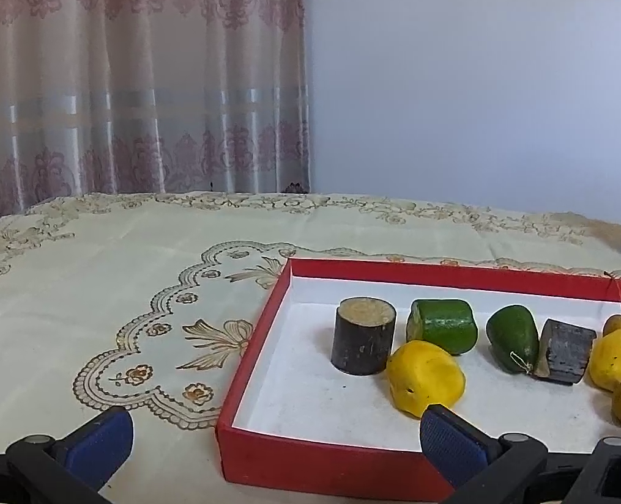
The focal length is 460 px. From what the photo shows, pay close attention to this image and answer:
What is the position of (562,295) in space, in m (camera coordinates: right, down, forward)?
(0.200, 0.030, 0.323)

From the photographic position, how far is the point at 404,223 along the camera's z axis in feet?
1.811

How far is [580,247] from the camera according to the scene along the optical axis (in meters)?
0.508

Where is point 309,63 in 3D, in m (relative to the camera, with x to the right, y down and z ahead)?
(0.005, -0.586, 1.336)

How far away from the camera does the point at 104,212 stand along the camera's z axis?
59.4 centimetres

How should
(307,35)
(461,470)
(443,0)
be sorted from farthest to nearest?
(307,35), (443,0), (461,470)

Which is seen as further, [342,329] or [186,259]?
[186,259]

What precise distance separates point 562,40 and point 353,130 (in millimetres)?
684

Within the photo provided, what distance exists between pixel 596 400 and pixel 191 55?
1079mm

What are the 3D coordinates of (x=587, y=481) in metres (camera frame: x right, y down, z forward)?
(0.055, 0.043, 0.069)

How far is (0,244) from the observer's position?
19.86 inches

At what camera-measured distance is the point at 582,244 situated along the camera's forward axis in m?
0.520

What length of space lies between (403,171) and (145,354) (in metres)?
1.148

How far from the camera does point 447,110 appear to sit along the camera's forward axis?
121.0cm

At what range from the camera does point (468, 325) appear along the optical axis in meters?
0.262

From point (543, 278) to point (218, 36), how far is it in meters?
1.074

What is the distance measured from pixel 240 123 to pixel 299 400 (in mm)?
1133

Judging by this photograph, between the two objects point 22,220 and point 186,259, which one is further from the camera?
point 22,220

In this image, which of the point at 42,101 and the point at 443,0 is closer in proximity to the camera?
the point at 42,101

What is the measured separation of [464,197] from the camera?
1263mm

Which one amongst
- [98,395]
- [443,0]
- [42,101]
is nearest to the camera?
[98,395]

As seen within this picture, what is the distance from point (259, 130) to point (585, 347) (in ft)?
3.919

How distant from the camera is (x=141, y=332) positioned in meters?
0.306
